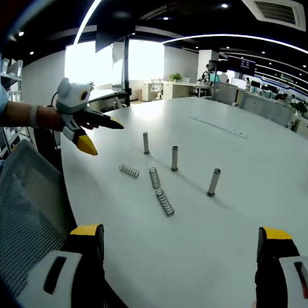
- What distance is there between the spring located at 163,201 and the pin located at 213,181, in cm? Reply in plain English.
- A string stretched from the spring located at 163,201 to the pin located at 213,181 would measure 9.2 centimeters.
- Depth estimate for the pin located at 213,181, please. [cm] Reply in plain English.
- Along the camera's viewing axis, the pin located at 213,181 is 21.4 centimeters out.
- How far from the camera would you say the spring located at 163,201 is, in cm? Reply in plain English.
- In camera coordinates, the spring located at 163,201 has a depth of 22.0 centimeters.
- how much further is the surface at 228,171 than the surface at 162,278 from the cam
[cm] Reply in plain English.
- The depth of the surface at 228,171 exceeds that of the surface at 162,278 by 16.5 centimeters.
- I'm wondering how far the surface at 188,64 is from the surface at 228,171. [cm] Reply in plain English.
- The segment joining the surface at 228,171 and the surface at 188,64 has a length of 597.2 centimeters.
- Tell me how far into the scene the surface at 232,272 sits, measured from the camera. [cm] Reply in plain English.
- From the viewpoint of this photo, the surface at 232,272 is 10.7 centimeters away.
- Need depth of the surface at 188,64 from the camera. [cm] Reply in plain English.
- The distance from the camera to the surface at 188,64 is 472.1 centimeters.
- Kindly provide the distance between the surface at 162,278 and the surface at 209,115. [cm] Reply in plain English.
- The segment joining the surface at 162,278 and the surface at 209,115 has a length of 72.2 centimeters.
